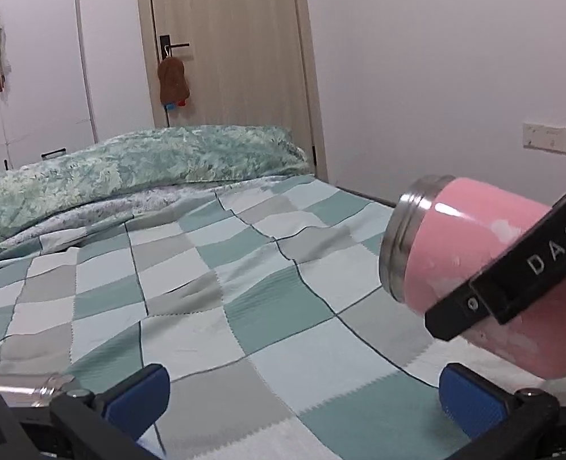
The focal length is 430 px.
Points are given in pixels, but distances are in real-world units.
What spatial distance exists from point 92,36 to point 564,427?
213.1 centimetres

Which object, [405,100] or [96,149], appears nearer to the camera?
[96,149]

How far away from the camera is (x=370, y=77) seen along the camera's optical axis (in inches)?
76.32

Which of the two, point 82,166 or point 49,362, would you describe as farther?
point 82,166

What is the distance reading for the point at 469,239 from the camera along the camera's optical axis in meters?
0.181

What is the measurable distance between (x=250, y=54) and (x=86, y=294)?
6.023 ft

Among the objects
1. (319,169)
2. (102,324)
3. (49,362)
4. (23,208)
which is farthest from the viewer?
(319,169)

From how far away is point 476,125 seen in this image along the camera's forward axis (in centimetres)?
147.9

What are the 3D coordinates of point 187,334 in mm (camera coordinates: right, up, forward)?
(-99, -105, 420)

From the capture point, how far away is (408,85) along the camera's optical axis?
5.693 ft

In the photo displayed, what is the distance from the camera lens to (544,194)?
4.201 feet

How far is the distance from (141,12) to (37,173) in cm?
133.5

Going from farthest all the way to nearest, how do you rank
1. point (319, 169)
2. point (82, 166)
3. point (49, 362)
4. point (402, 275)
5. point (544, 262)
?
point (319, 169) > point (82, 166) > point (49, 362) > point (402, 275) > point (544, 262)

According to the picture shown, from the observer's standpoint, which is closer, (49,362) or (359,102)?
(49,362)

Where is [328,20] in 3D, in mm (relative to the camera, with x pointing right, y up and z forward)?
(227, 1125, 2077)

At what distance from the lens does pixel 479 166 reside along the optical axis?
152.4 cm

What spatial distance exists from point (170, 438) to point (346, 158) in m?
2.138

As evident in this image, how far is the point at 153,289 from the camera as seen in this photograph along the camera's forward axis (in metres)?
0.538

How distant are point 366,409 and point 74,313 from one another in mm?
401

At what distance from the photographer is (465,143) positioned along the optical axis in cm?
155.3

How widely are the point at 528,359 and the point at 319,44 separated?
2.310 metres

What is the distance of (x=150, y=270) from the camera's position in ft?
1.978

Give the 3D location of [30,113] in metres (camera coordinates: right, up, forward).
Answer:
(-1.164, 0.554, 1.664)
